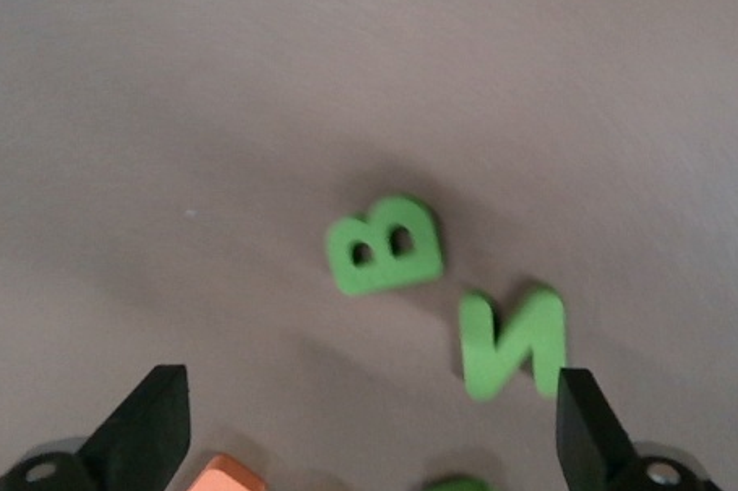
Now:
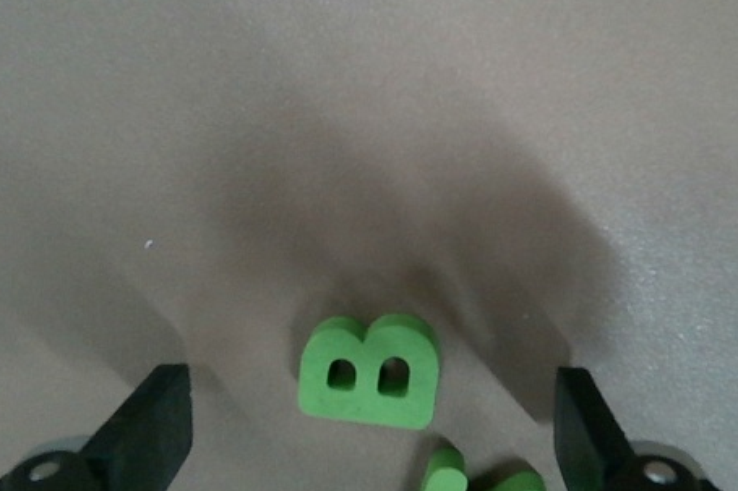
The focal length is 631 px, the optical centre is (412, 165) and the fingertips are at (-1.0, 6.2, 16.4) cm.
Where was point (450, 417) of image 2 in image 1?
[461, 262]
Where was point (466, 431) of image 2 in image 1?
[479, 270]
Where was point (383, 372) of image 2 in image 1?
[391, 240]
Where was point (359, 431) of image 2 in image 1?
[392, 296]
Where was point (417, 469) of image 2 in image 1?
[451, 314]
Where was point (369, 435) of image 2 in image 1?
[400, 296]
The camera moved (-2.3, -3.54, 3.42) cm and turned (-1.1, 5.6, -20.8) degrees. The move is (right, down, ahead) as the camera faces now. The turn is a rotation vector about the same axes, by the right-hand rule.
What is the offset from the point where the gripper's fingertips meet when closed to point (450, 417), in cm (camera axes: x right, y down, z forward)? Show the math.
In image 1: (461, 262)
Lens distortion: small
With the camera's turn undone = (461, 262) rotated by (1.1, -5.6, 20.8) degrees = (365, 250)
Parallax in y = 250 - 417 = -167 px
Pixels from centre = 250 - 165 = 85 px
Depth = (focal length × move down - pixels from centre × move ahead) / parallax = (631 × (-3.54) - 85 × 3.42) / (-167) = (-2233.74 - 290.7) / (-167) = -2524.44 / (-167) = 15.1 cm
Right of the camera = (x - centre x) × depth / focal length = (450 - 412) × 15.1 / 631 = 0.9 cm
Down from the camera = (y - centre y) × depth / focal length = (417 - 165) × 15.1 / 631 = 6.0 cm
Offset = (right, down, depth) - fingertips = (0.9, 6.0, 15.1) - (-1.0, 6.2, 16.4) = (1.9, -0.2, -1.3) cm
Would closing now pinch that exact spot? yes
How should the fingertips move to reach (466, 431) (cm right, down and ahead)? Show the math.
In image 1: (479, 270)
Lens distortion: small
With the camera's turn undone = (479, 270) rotated by (1.1, -5.6, 20.8) degrees = (379, 263)
Parallax in y = 263 - 431 = -168 px
Pixels from centre = 263 - 165 = 98 px
Depth = (focal length × move down - pixels from centre × move ahead) / parallax = (631 × (-3.54) - 98 × 3.42) / (-168) = (-2233.74 - 335.16) / (-168) = -2568.9 / (-168) = 15.3 cm
Right of the camera = (x - centre x) × depth / focal length = (466 - 412) × 15.3 / 631 = 1.3 cm
Down from the camera = (y - centre y) × depth / focal length = (431 - 165) × 15.3 / 631 = 6.4 cm
Offset = (right, down, depth) - fingertips = (1.3, 6.4, 15.3) - (-1.0, 6.2, 16.4) = (2.3, 0.2, -1.1) cm
Would closing now pinch that exact spot? maybe
